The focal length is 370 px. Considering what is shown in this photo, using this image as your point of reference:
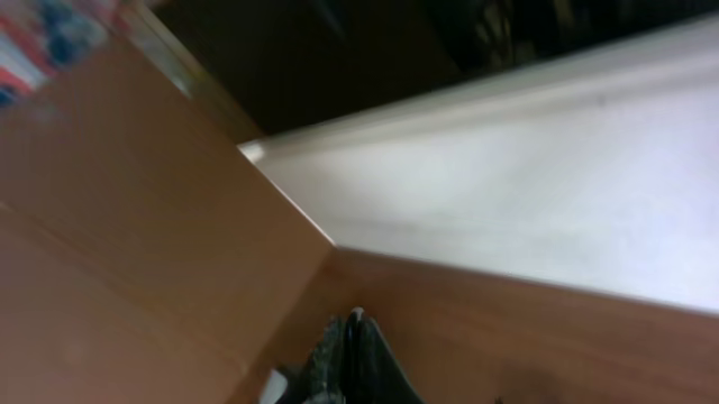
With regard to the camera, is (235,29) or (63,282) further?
(235,29)

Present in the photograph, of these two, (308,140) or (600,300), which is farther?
(308,140)

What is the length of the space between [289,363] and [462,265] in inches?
18.96

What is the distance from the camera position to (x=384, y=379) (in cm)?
6.1

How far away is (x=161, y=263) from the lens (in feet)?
2.646

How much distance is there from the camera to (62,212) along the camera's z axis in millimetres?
699

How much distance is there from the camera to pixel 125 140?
766 millimetres

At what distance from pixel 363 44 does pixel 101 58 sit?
71.8 centimetres

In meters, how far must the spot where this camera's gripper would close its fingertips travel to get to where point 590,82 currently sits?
0.368

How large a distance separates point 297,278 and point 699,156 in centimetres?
88.7

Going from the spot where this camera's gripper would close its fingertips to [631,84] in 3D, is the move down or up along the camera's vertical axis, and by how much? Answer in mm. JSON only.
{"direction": "up", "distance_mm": 140}

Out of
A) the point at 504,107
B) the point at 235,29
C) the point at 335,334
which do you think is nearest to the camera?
the point at 335,334

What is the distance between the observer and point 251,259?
0.942 meters

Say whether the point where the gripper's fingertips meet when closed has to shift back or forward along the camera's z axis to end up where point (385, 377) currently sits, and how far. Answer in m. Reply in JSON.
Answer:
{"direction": "back", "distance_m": 0.033}

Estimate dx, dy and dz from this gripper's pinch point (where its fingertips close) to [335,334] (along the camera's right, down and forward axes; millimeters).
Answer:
(-4, -5, -15)

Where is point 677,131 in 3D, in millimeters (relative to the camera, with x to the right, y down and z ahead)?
(296, -64, 333)

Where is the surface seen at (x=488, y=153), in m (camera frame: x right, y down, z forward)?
(0.175, -0.063, 0.482)

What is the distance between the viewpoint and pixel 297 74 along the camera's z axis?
1000 mm

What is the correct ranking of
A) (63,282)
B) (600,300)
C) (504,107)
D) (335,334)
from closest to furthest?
(335,334) → (504,107) → (600,300) → (63,282)

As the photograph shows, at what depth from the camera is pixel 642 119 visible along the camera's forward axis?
341mm

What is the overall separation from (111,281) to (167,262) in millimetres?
110

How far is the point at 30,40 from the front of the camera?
1553mm

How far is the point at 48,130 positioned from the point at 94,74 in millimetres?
143

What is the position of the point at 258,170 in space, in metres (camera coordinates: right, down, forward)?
(-0.256, -0.081, 0.959)

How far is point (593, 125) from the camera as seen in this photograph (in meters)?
0.371

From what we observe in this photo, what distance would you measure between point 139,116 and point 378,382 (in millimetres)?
889

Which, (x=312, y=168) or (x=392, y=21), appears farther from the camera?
(x=392, y=21)
